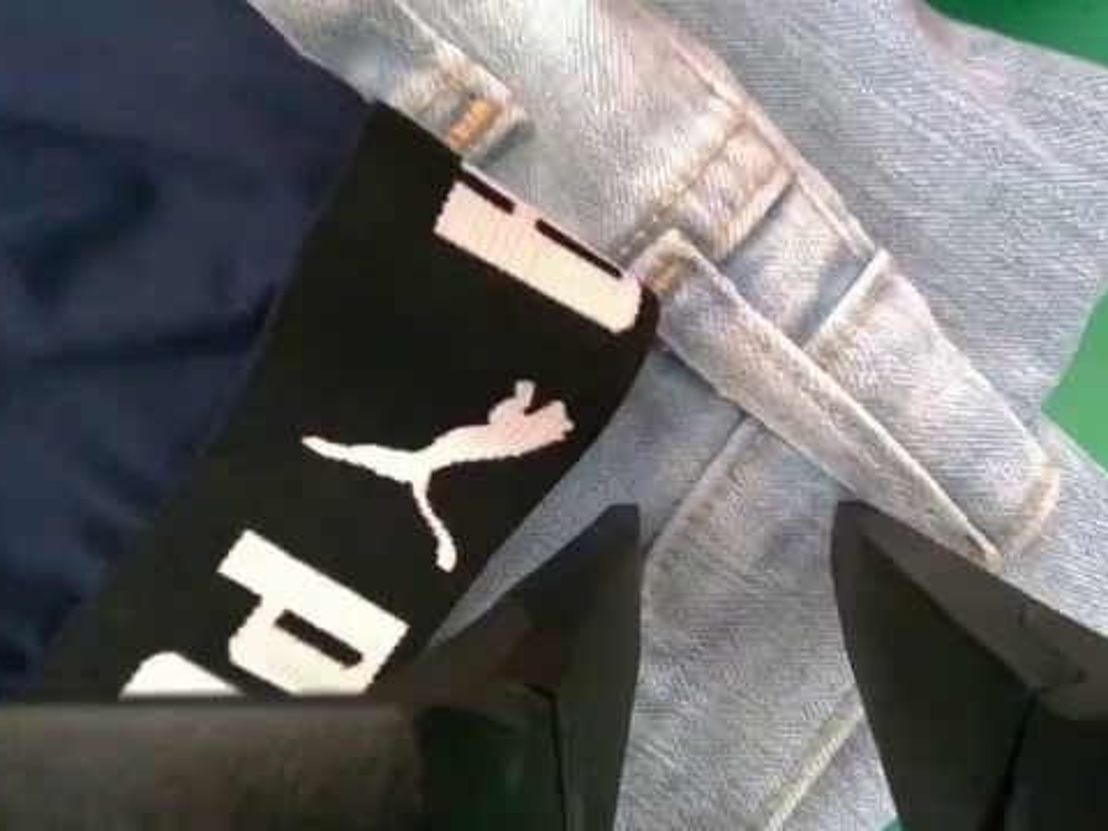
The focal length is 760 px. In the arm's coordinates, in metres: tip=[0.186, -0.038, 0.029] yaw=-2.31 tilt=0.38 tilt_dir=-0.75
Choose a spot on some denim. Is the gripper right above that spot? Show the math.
Denim: pixel (813, 402)
Where the gripper would land: (740, 543)
Error right in the image: about 0.010 m
Error up in the image: about 0.021 m
Image right, in the arm's axes = (cos(yaw), sin(yaw)) = (cos(-2.31), sin(-2.31)) = (-0.674, -0.739)
Image up, in the arm's axes = (-sin(yaw), cos(yaw)) = (0.739, -0.674)
Move = error right * image right + error up * image up = 0.010 * (-0.674, -0.739) + 0.021 * (0.739, -0.674) = (0.009, -0.022) m
Goal = tip + move = (0.186, -0.038) + (0.009, -0.022) = (0.195, -0.060) m
Length of the move = sqrt(0.009^2 + (-0.022)^2) = 0.024 m
Lined up (within 0.02 m)? 0.024 >= 0.02, so no
